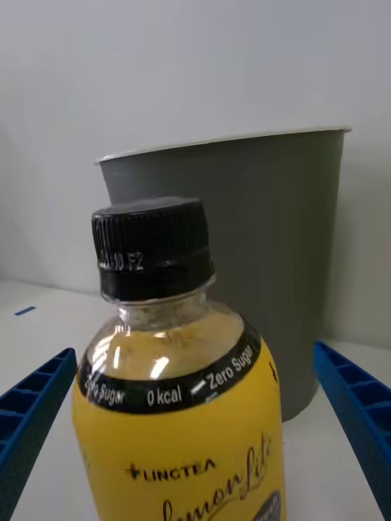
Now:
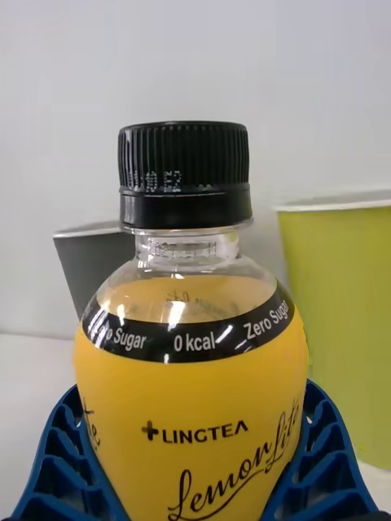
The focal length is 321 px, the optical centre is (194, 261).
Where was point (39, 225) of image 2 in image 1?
[93, 171]
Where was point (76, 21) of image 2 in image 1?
out of view
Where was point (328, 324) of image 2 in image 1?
out of view
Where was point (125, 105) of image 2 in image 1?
out of view
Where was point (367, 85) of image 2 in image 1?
out of view
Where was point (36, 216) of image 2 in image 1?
[90, 160]
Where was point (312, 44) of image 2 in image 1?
out of view
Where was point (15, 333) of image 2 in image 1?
[70, 291]
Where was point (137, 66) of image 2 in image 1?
out of view
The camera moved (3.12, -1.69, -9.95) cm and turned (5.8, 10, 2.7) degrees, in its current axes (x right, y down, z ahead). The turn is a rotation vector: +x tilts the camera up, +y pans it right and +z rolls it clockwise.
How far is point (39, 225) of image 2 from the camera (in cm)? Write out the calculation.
Same point in image 1: (93, 171)
Lens distortion: small
With the camera's turn undone = (93, 171) rotated by (-5.8, -10, -2.7) degrees = (27, 206)
Shift in y = 206 − 225 = -19 px
Pixels from centre = 206 − 261 = -55 px
Depth = (focal length × move down − pixels from centre × move ahead) / shift = (321 × (-1.69) − (-55) × (-9.95)) / (-19) = (-542.49 − 547.25) / (-19) = -1089.74 / (-19) = 57.4 cm
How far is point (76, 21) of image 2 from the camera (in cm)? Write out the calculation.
Same point in image 1: out of view, so can't triangulate
Depth ≈ 43.8 cm
